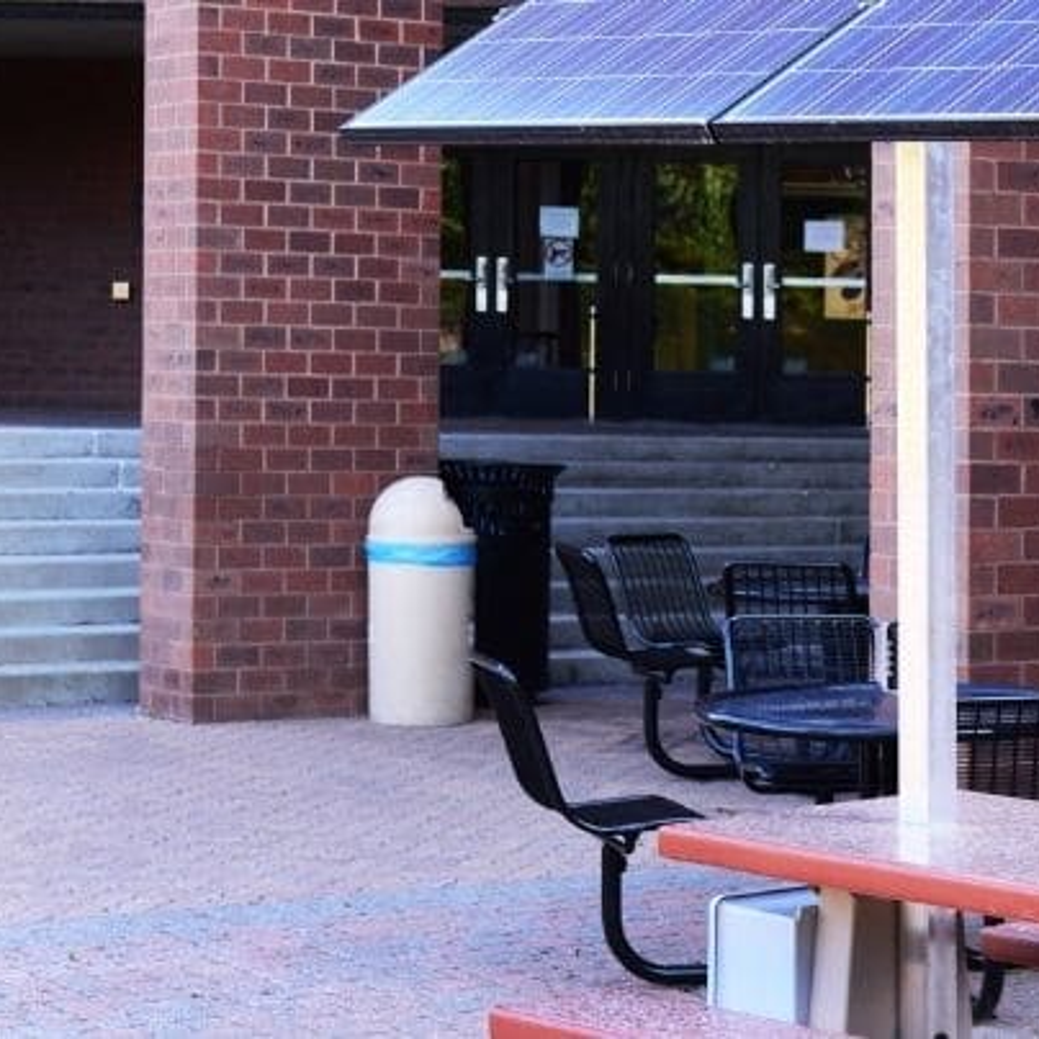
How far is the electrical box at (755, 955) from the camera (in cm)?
618.0
